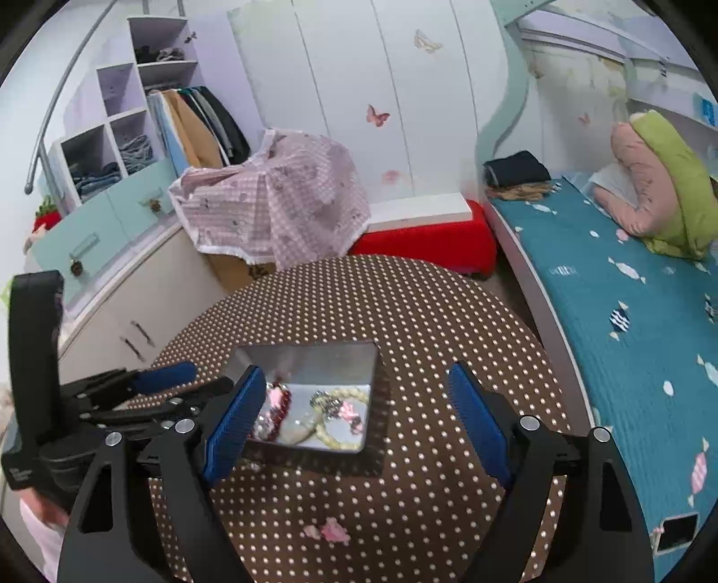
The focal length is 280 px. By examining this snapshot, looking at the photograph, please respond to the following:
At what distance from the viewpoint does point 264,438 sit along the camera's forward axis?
23.8 centimetres

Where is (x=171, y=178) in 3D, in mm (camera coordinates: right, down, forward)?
(-806, -531, 946)

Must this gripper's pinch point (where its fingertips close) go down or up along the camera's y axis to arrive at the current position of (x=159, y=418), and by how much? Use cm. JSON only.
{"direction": "down", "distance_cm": 2.6}

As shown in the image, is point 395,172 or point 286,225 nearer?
point 286,225

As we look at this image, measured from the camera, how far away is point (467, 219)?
3.984ft

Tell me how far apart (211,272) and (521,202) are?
145.1 cm

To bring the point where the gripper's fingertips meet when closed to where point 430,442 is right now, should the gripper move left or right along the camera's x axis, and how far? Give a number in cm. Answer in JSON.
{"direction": "right", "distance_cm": 6.2}

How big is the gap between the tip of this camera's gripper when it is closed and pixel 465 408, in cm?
5.5

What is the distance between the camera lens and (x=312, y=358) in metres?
0.25

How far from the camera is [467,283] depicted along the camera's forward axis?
34.2 cm

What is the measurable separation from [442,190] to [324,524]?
1601 millimetres

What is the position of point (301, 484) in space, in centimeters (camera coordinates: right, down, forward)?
(-4.5, 16.0, 19.8)

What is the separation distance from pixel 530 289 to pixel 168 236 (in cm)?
134.0

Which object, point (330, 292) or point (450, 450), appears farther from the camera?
point (330, 292)

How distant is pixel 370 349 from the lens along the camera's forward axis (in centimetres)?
22.1

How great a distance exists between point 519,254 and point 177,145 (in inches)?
58.08

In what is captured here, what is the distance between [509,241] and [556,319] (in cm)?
48.9

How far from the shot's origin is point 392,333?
31.2 centimetres

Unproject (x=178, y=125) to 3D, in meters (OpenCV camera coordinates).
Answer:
(-0.783, -0.772, 0.871)

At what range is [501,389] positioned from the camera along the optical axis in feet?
0.72

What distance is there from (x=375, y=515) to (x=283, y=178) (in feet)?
3.11

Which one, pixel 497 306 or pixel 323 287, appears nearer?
pixel 497 306

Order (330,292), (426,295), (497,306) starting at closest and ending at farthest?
(497,306) → (426,295) → (330,292)

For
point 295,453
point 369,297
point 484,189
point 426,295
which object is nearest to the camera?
point 295,453

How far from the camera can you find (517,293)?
1.20m

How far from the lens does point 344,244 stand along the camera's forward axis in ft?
4.11

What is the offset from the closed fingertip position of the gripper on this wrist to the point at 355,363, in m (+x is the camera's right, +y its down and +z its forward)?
(0.000, 0.021, 0.111)
